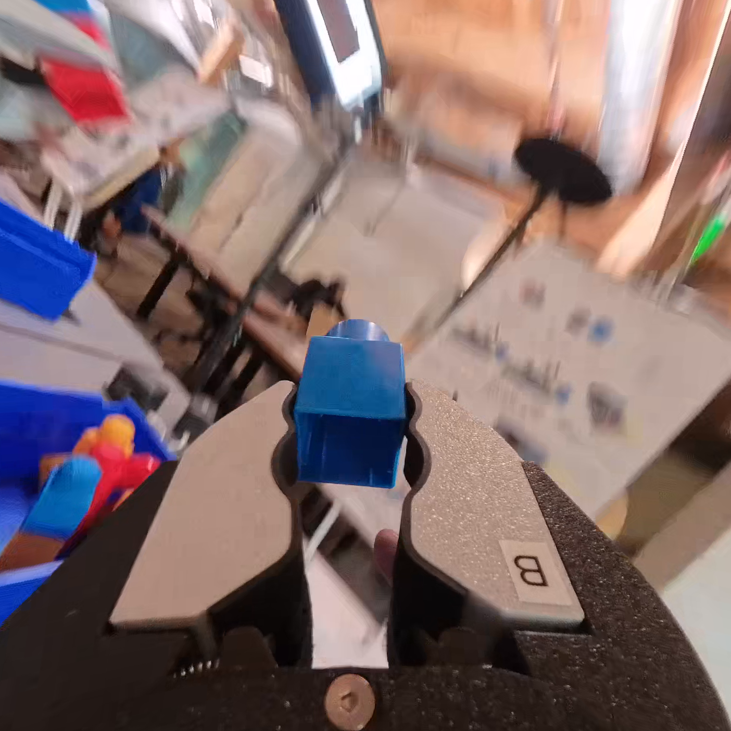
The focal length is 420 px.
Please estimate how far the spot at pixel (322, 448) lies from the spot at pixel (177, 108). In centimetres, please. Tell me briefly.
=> 129 centimetres
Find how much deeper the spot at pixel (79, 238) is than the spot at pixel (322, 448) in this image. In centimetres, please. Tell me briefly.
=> I'd say 392 centimetres.
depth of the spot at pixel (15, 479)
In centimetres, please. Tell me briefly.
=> 40 centimetres or so.
